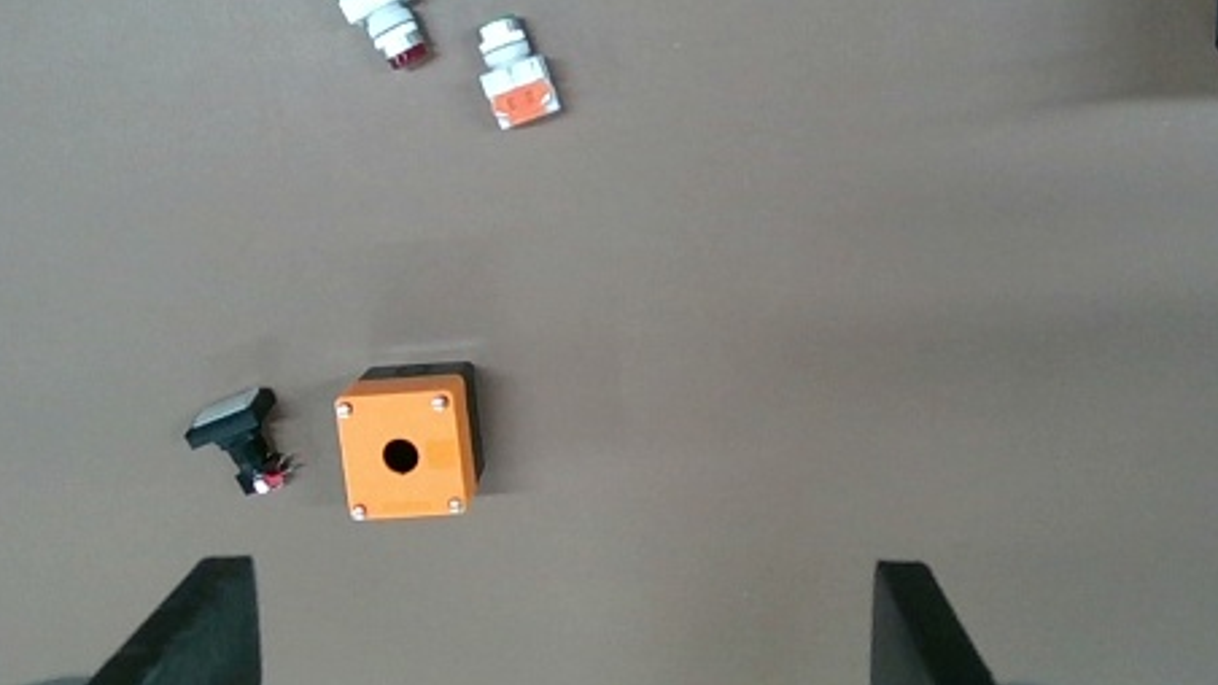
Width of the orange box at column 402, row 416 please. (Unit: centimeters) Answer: 8.2 cm or so.
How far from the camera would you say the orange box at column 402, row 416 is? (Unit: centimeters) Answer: It's 61.5 cm away.
